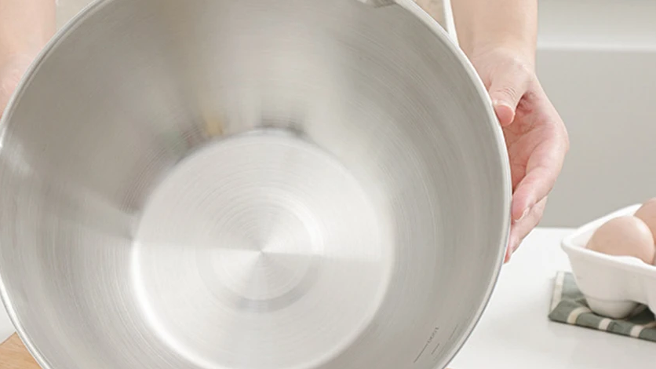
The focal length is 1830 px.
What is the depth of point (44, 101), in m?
0.970
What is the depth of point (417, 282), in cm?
97.9
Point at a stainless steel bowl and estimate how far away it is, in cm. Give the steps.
Pixel: (248, 205)
Opposite edges: (1, 291), (496, 122)
Apparent size = √((496 - 1)² + (291 - 122)²) = 523 px
Physical size ≈ 28.5 cm
Distance = focal length · physical size / apparent size = 1830 · 28.5 / 523 = 99.7 cm
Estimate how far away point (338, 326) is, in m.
0.999
